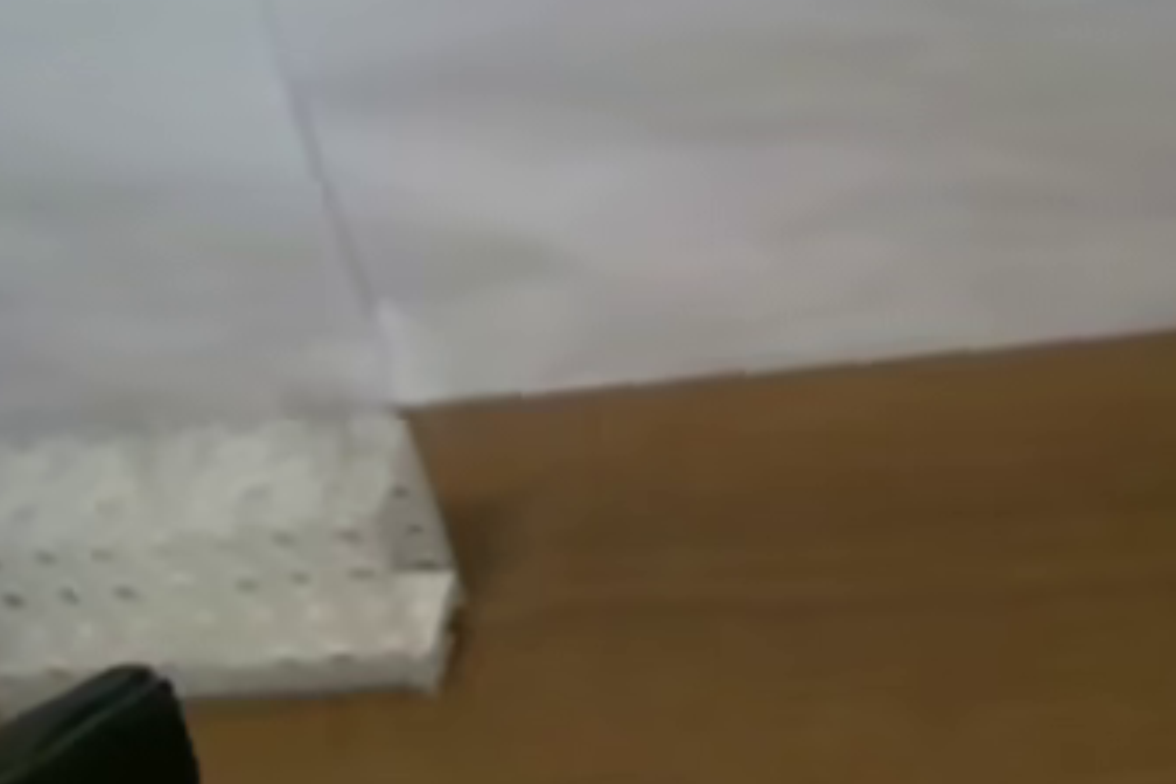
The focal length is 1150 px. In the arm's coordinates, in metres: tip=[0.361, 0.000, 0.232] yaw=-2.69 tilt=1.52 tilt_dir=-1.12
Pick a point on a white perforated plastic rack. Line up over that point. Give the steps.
White perforated plastic rack: at (222, 554)
Spot straight below the gripper: below the picture
Gap right in the picture ≈ -0.207 m
Gap up in the picture ≈ 0.244 m
Picture right, in the arm's axes = (cos(yaw), sin(yaw)) = (cos(-2.69), sin(-2.69)) = (-0.900, -0.436)
Picture up, in the arm's axes = (-sin(yaw), cos(yaw)) = (0.436, -0.900)
Move = gap right × picture right + gap up × picture up = -0.207 × (-0.900, -0.436) + 0.244 × (0.436, -0.900) = (0.293, -0.129) m
Goal = tip + move = (0.361, 0.000) + (0.293, -0.129) = (0.654, -0.129) m
Distance to move = √(0.293² + (-0.129)²) = 0.320 m
Lined up before the move (within 0.02 m)? 0.320 ≥ 0.02, so no
